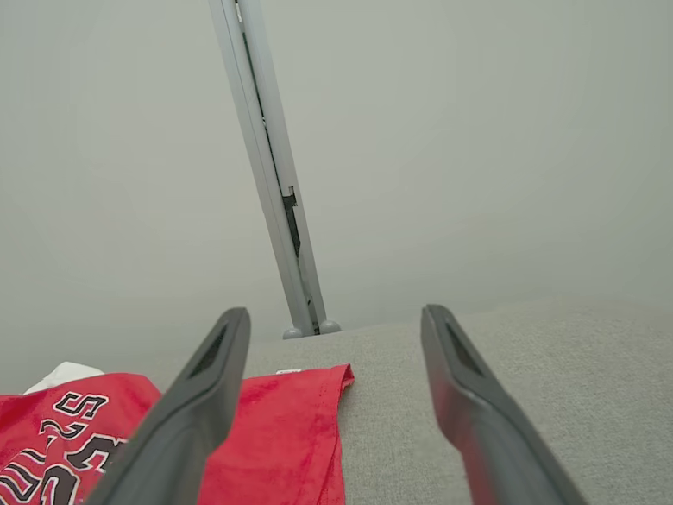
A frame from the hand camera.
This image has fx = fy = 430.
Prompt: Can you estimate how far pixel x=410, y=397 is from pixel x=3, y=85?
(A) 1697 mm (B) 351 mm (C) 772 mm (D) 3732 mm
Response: (C) 772 mm

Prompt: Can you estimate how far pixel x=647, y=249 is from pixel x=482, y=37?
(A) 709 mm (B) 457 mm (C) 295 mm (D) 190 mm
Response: (B) 457 mm

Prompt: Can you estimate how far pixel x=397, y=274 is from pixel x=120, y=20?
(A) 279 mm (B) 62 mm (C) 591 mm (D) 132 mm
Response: (C) 591 mm

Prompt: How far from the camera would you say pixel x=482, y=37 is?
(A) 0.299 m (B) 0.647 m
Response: (B) 0.647 m

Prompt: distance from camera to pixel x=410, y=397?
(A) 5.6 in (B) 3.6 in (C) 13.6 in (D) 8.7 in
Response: (C) 13.6 in

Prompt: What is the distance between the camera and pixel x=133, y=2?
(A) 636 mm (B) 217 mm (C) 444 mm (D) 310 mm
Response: (A) 636 mm

